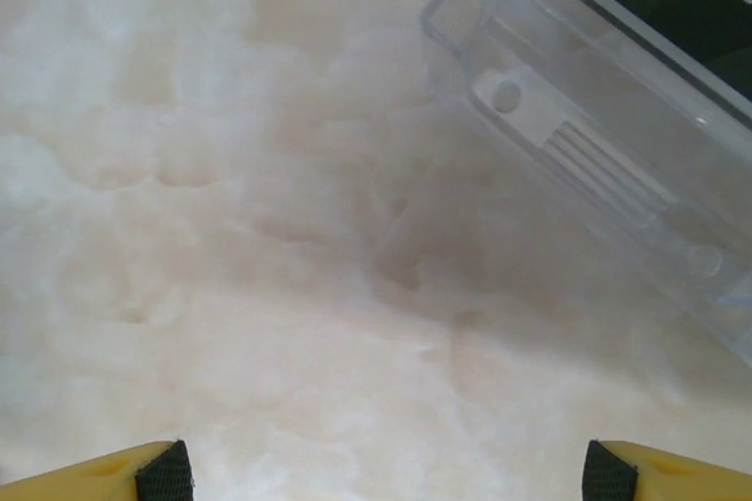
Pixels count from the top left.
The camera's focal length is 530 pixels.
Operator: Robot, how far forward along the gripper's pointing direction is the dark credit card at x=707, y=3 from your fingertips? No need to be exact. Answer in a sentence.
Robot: Along the gripper's pointing direction, the dark credit card at x=707, y=3 lies ahead of the fingertips by 3 cm.
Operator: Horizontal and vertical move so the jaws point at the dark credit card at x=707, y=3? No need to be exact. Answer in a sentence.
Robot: The planar move that aligns the end effector with the dark credit card at x=707, y=3 is 5 cm to the right and 7 cm up.
